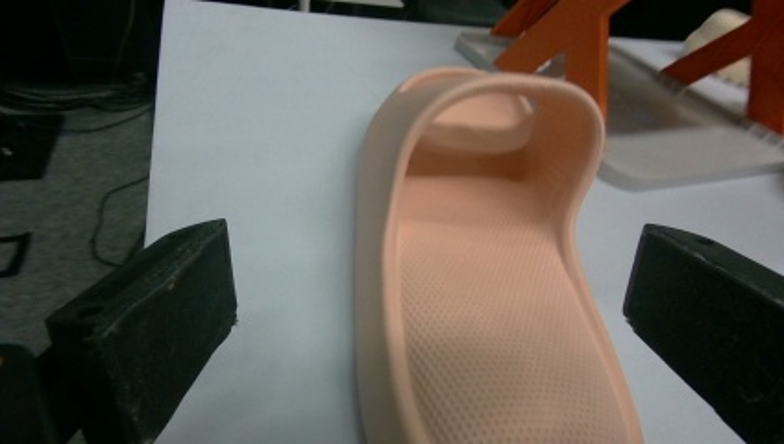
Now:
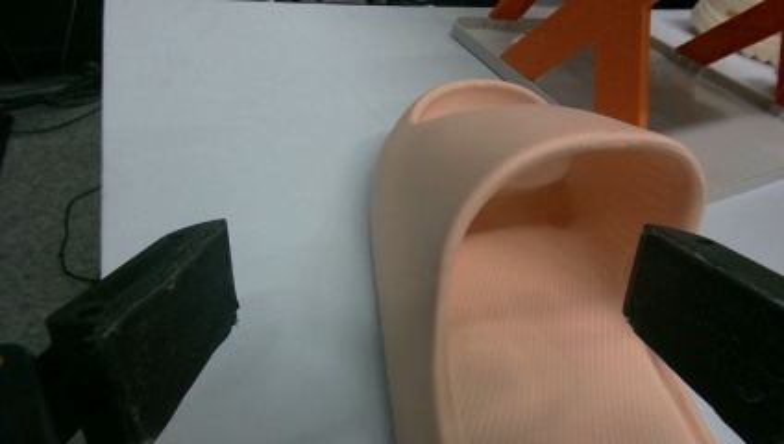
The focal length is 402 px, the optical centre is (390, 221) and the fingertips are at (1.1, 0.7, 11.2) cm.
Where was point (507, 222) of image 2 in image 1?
[469, 172]
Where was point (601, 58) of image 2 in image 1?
[571, 59]
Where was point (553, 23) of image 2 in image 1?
[535, 32]
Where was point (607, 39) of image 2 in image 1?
[576, 44]
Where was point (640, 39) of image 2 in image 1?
[601, 42]
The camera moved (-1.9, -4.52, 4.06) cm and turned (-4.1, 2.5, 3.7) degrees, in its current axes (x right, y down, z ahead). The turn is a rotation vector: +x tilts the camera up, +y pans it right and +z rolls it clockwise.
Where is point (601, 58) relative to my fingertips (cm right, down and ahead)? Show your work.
Match in image 1: (571, 59)
Lens distortion: small
Without the rotation = (571, 59) rotated by (4.1, -2.5, -3.7) degrees = (544, 17)
Shift in x = 544 - 601 = -57 px
Pixels from centre = 544 - 390 = 154 px
Depth = (focal length * move right - pixels from centre * move ahead) / shift = (402 * (-1.9) - 154 * 4.06) / (-57) = (-763.8 - 625.24) / (-57) = -1389.04 / (-57) = 24.4 cm
Right of the camera ≈ 13.0 cm
Down from the camera ≈ -10.0 cm
Offset = (right, down, depth) - fingertips = (13.0, -10.0, 24.4) - (1.1, 0.7, 11.2) = (11.9, -10.7, 13.2) cm
Would the fingertips close on that exact spot? no
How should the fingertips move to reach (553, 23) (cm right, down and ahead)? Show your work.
Match in image 1: (535, 32)
Lens distortion: small
Without the rotation = (535, 32) rotated by (4.1, -2.5, -3.7) degrees = (507, -10)
Shift in x = 507 - 553 = -46 px
Pixels from centre = 507 - 390 = 117 px
Depth = (focal length * move right - pixels from centre * move ahead) / shift = (402 * (-1.9) - 117 * 4.06) / (-46) = (-763.8 - 475.02) / (-46) = -1238.82 / (-46) = 26.9 cm
Right of the camera ≈ 11.1 cm
Down from the camera ≈ -13.4 cm
Offset = (right, down, depth) - fingertips = (11.1, -13.4, 26.9) - (1.1, 0.7, 11.2) = (10.0, -14.1, 15.7) cm
Would the fingertips close on that exact spot? no
